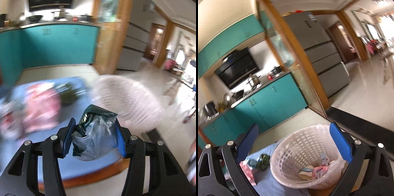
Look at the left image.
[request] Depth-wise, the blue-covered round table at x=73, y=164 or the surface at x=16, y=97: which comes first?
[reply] The blue-covered round table at x=73, y=164 is the nearer one.
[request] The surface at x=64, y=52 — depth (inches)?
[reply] I'd estimate 51.6in.
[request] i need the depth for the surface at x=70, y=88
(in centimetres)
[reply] It's 32.6cm away.
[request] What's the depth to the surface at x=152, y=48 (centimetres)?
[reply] I'd estimate 348.4cm.
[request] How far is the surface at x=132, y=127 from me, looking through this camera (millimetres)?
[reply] About 220mm from the camera.
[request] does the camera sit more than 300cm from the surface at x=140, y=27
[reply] No
